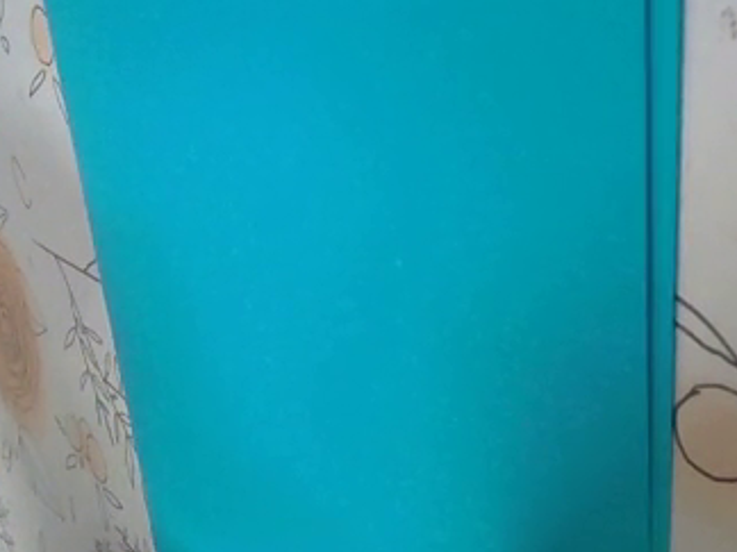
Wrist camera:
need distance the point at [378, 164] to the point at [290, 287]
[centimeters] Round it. 2 centimeters.
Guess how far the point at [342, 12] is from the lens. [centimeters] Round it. 9 centimeters.
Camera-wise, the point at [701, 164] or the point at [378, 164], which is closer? The point at [701, 164].
